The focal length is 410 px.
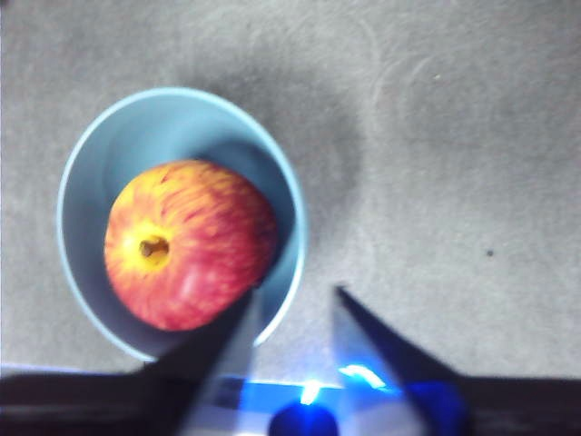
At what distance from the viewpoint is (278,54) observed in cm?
21.3

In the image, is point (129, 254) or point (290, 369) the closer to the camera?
point (129, 254)

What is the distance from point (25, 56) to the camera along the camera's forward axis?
257 mm

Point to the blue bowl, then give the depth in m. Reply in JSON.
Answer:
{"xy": [91, 163], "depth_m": 0.194}

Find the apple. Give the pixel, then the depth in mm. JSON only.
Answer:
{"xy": [185, 242], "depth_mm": 162}

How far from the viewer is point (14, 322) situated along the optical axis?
28.3 cm

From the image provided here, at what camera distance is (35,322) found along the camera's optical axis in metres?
0.28

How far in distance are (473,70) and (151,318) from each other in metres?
0.18

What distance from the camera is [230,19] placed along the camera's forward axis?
0.715 ft

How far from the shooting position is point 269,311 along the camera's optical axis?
17.4cm

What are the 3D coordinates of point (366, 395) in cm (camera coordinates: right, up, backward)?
(1.6, -4.1, -9.4)

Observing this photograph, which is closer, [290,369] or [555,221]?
[555,221]

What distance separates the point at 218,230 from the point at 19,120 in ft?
0.63

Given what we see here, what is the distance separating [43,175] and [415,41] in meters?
0.24

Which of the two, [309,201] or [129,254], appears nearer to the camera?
[129,254]

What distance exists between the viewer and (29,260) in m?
0.27

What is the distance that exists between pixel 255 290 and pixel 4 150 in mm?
243

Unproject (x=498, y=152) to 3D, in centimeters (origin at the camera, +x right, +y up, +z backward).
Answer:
(9.2, 3.0, -18.9)

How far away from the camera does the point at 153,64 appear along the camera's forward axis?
0.766ft
